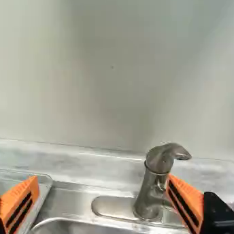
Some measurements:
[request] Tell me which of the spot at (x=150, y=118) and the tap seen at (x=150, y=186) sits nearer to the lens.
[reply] tap seen at (x=150, y=186)
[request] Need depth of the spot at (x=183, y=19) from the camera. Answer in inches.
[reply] 11.3
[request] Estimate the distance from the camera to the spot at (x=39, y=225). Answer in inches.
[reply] 12.8
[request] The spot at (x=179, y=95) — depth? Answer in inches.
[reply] 13.6
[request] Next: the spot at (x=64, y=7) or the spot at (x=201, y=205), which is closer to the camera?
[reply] spot at (x=201, y=205)
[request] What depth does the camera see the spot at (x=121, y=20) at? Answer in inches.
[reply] 11.5
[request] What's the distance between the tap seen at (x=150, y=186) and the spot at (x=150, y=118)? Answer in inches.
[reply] 5.9
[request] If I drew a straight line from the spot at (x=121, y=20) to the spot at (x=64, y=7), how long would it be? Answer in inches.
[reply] 3.7
